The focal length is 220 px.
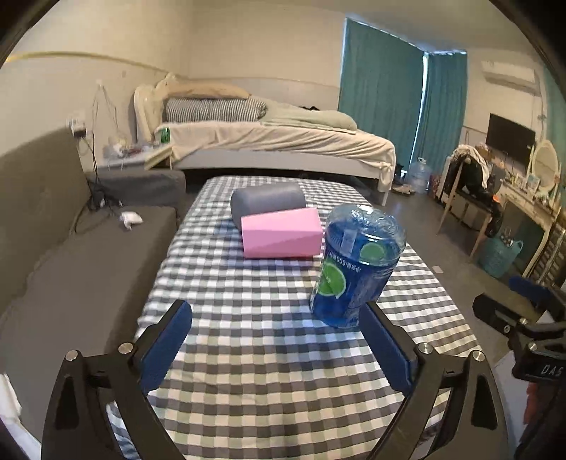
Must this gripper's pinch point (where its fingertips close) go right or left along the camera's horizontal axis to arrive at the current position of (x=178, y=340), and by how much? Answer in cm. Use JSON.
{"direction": "left", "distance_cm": 4.6}

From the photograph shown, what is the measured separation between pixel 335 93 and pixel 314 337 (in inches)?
132.19

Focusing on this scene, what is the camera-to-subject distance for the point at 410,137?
2.940 metres

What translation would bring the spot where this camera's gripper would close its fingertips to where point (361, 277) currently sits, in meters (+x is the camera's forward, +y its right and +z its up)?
(0.030, 0.067, 0.007)

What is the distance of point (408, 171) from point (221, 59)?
120.34 inches

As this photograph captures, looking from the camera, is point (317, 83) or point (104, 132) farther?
point (317, 83)

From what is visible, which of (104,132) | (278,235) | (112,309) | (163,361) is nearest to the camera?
(163,361)

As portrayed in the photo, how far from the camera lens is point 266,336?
7.47 inches

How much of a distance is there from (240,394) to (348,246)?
14.3 centimetres

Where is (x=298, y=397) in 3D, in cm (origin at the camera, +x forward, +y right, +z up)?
(14.0, 1.8, -12.4)

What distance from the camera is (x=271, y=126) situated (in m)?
1.467

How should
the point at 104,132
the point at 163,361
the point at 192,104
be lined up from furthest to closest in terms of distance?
1. the point at 192,104
2. the point at 104,132
3. the point at 163,361

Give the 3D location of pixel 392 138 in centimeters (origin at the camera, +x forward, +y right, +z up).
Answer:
(295.3, 194.7, 173.1)

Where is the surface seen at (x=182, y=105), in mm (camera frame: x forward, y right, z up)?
(1430, -768, 1132)

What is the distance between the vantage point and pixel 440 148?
243.7 centimetres

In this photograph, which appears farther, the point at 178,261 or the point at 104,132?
the point at 104,132

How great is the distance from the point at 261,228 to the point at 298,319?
4.46 inches

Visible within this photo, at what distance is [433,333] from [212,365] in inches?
9.48

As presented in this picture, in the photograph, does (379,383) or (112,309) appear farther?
(112,309)

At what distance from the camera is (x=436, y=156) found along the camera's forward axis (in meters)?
2.575

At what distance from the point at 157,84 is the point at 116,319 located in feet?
6.721

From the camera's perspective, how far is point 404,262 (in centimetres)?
29.7

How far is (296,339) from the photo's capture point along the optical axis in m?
0.190

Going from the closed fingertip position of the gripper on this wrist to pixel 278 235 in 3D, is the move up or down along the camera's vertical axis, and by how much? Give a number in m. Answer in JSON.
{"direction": "up", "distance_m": 0.043}

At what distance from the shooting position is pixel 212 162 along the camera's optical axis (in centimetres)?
151.4

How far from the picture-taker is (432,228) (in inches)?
63.38

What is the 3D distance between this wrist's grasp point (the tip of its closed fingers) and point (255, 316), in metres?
0.090
